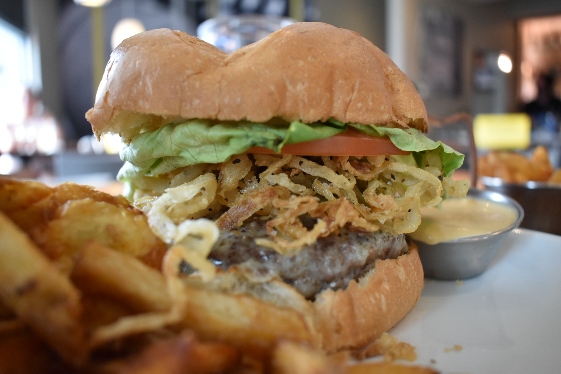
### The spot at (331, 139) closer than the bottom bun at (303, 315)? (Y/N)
N.

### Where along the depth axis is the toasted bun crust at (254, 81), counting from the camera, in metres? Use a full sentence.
The camera is separated from the toasted bun crust at (254, 81) by 0.174 m.

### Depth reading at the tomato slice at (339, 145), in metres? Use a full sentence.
From the viewpoint of this photo, the tomato slice at (339, 145) is 0.187 m away.

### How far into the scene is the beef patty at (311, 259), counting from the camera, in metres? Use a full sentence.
From where the picture was taken, the beef patty at (311, 259) is about 0.176 m away.

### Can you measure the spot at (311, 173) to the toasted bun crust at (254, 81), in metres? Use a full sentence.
The distance separating the spot at (311, 173) and the toasted bun crust at (254, 81) is roughly 0.043 m.

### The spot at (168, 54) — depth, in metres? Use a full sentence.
Seen from the camera, the spot at (168, 54) lies at a depth of 0.179 m.

